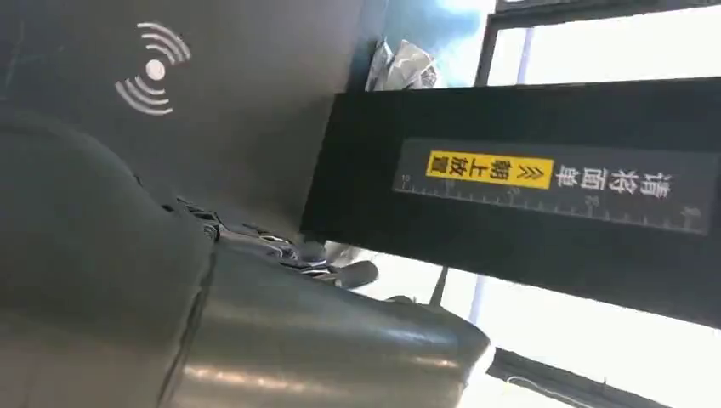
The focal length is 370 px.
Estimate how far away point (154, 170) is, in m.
0.24
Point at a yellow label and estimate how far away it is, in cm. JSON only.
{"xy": [521, 172], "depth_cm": 25.7}
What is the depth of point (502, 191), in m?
0.26
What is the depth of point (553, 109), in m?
0.26
